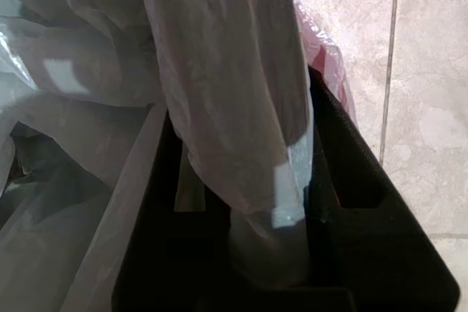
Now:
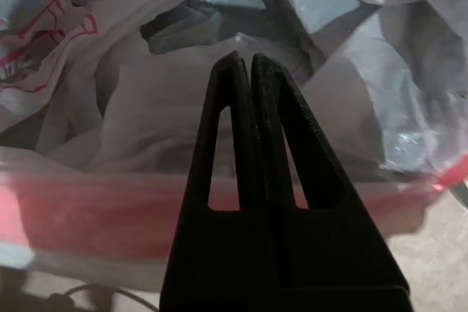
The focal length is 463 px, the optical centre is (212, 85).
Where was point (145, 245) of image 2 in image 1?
out of view
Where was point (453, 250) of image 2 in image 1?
out of view
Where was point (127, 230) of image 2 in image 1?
out of view
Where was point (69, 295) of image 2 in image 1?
out of view
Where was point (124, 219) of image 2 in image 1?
out of view
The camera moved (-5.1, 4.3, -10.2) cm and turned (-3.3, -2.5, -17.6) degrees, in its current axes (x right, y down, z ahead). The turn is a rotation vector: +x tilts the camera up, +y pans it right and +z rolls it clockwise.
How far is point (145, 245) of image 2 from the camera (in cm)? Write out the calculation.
In image 1: out of view, so can't triangulate
Depth by eye ≈ 12.7 cm
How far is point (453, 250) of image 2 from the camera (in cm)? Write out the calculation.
In image 1: out of view, so can't triangulate
Depth by eye ≈ 46.6 cm
